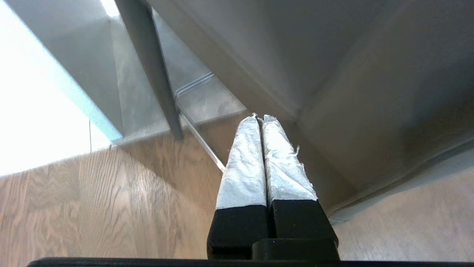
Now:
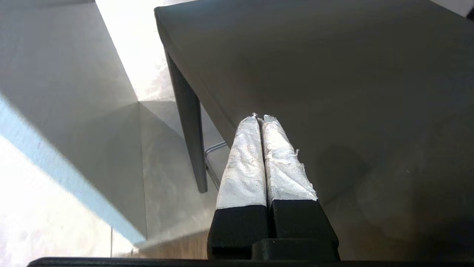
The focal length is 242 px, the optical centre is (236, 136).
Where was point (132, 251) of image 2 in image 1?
[110, 147]
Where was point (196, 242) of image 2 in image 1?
[170, 138]
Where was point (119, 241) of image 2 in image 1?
[98, 139]
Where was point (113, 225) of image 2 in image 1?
[85, 111]
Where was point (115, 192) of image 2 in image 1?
[82, 75]
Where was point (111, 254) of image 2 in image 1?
[91, 150]
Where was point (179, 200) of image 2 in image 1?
[153, 104]
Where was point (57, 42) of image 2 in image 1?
out of view
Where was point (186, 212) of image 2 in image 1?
[160, 115]
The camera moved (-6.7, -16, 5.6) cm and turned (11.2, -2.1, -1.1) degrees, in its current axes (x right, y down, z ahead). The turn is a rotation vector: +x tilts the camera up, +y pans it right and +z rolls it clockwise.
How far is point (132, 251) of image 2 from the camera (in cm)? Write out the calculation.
In image 1: (110, 147)
Lens distortion: small
With the camera's turn undone = (110, 147) rotated by (-11.2, 2.1, 1.1) degrees = (117, 192)
Parallax in y = 192 − 251 = -59 px
Pixels from centre = 192 − 136 = 56 px
Depth = (focal length × move down − pixels from centre × move ahead) ÷ parallax = (242 × (-16) − 56 × 5.6) ÷ (-59) = (-3872 − 313.6) ÷ (-59) = -4185.6 ÷ (-59) = 70.9 cm
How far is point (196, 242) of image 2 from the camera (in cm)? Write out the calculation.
In image 1: (170, 138)
Lens distortion: small
With the camera's turn undone = (170, 138) rotated by (-11.2, 2.1, 1.1) degrees = (178, 185)
Parallax in y = 185 − 242 = -57 px
Pixels from centre = 185 − 136 = 49 px
Depth = (focal length × move down − pixels from centre × move ahead) ÷ parallax = (242 × (-16) − 49 × 5.6) ÷ (-57) = (-3872 − 274.4) ÷ (-57) = -4146.4 ÷ (-57) = 72.7 cm
